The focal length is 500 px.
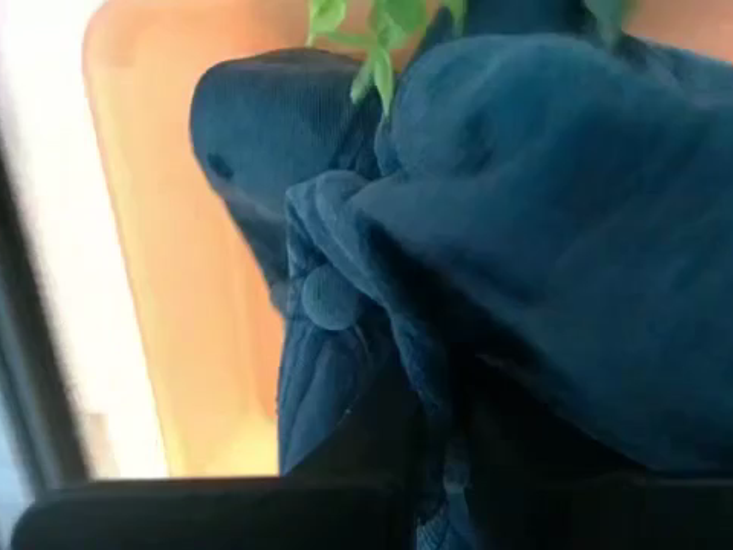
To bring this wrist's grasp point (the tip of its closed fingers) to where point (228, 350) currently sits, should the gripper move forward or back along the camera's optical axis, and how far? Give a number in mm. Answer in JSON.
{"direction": "forward", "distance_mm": 109}

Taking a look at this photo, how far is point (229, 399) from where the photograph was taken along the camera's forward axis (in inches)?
8.74

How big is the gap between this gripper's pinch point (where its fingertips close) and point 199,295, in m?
0.130

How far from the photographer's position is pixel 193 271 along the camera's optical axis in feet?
0.672

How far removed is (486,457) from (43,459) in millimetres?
253

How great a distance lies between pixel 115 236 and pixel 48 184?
0.036 meters

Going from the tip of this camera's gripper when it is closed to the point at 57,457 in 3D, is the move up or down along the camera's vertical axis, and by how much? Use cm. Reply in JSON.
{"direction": "down", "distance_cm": 7.0}

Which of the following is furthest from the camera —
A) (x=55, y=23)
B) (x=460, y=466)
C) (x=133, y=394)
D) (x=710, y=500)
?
(x=133, y=394)

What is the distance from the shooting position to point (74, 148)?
21.0 centimetres

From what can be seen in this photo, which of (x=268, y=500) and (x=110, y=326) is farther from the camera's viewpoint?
(x=110, y=326)

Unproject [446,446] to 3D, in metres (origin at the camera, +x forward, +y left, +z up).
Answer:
(0.083, -0.014, -0.029)

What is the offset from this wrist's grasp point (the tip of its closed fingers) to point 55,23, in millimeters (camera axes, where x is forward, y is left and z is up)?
(87, 134, 118)

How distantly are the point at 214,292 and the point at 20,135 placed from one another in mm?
105

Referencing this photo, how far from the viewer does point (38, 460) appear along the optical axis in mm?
243

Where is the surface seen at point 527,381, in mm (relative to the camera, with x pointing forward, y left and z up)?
(85, -28, -18)

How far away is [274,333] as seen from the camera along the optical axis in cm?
21.9

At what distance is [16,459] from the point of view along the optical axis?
0.248 m

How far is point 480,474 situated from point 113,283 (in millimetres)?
201

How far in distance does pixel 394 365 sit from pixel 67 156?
188mm

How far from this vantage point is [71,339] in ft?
0.781

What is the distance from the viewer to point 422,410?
0.078m

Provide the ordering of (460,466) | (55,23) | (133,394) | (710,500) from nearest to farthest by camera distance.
(710,500) → (460,466) → (55,23) → (133,394)

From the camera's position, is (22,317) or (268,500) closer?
(268,500)

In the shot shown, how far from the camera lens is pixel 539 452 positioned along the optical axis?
61 mm

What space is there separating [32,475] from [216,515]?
27.4cm

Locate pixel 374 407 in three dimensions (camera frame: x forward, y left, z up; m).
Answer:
(0.077, -0.001, -0.021)

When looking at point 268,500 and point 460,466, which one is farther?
point 460,466
